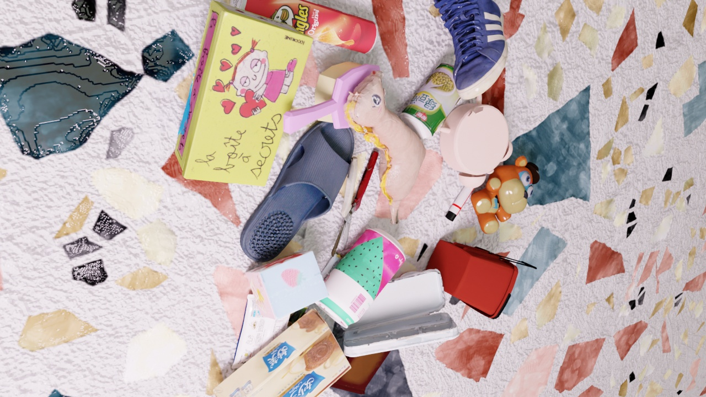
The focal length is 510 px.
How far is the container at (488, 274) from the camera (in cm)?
101.7
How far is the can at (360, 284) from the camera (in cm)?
87.7
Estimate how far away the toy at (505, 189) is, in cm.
102.5
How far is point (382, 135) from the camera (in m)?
0.78
